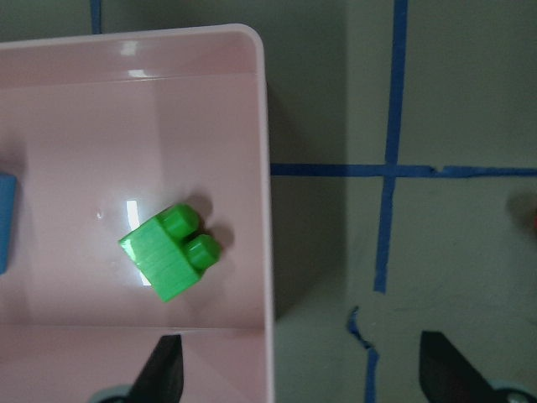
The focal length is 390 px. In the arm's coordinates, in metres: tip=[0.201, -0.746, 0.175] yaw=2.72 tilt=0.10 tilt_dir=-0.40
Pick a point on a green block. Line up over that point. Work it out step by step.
Green block: at (172, 258)
Going straight down, the gripper lands at: (304, 245)
Offset right in the image ≈ -0.103 m
Offset up in the image ≈ -0.002 m
Image right, in the arm's axes = (cos(yaw), sin(yaw)) = (cos(2.72), sin(2.72)) = (-0.912, 0.409)
Image up, in the arm's axes = (-sin(yaw), cos(yaw)) = (-0.409, -0.912)
Move = offset right × image right + offset up × image up = -0.103 × (-0.912, 0.409) + (-0.002) × (-0.409, -0.912) = (0.095, -0.040) m
New position = tip + move = (0.201, -0.746) + (0.095, -0.040) = (0.296, -0.786) m
Distance to move = √(0.095² + (-0.040)²) = 0.103 m
Already lined up (within 0.02 m)? 0.103 ≥ 0.02, so no
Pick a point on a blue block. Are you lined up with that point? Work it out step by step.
Blue block: at (8, 180)
Going straight down, the gripper lands at: (304, 245)
Offset right in the image ≈ -0.256 m
Offset up in the image ≈ 0.060 m
Image right, in the arm's axes = (cos(yaw), sin(yaw)) = (cos(2.72), sin(2.72)) = (-0.912, 0.409)
Image up, in the arm's axes = (-sin(yaw), cos(yaw)) = (-0.409, -0.912)
Move = offset right × image right + offset up × image up = -0.256 × (-0.912, 0.409) + 0.060 × (-0.409, -0.912) = (0.209, -0.159) m
New position = tip + move = (0.201, -0.746) + (0.209, -0.159) = (0.410, -0.905) m
Distance to move = √(0.209² + (-0.159)²) = 0.263 m
Lined up (within 0.02 m)? 0.263 ≥ 0.02, so no
